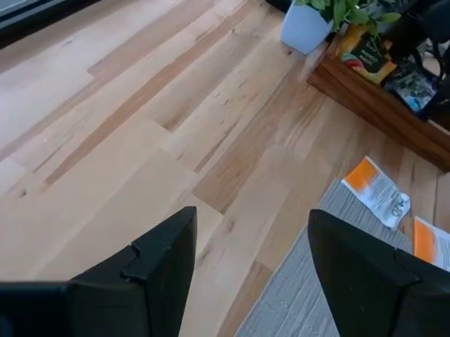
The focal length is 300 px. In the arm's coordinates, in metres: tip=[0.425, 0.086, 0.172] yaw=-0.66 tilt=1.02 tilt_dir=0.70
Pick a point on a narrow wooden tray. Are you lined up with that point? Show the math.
Narrow wooden tray: at (434, 139)
Where the gripper would land if lowered straight down: (178, 314)
Error right in the picture ≈ 0.315 m
Error up in the picture ≈ 0.229 m
Picture right, in the arm's axes = (cos(yaw), sin(yaw)) = (cos(-0.66), sin(-0.66)) = (0.790, -0.613)
Picture up, in the arm's axes = (-sin(yaw), cos(yaw)) = (0.613, 0.790)
Move = error right × picture right + error up × picture up = 0.315 × (0.790, -0.613) + 0.229 × (0.613, 0.790) = (0.389, -0.012) m
New position = tip + move = (0.425, 0.086) + (0.389, -0.012) = (0.814, 0.074) m
Distance to move = √(0.389² + (-0.012)²) = 0.389 m
Lined up (within 0.02 m)? 0.389 ≥ 0.02, so no
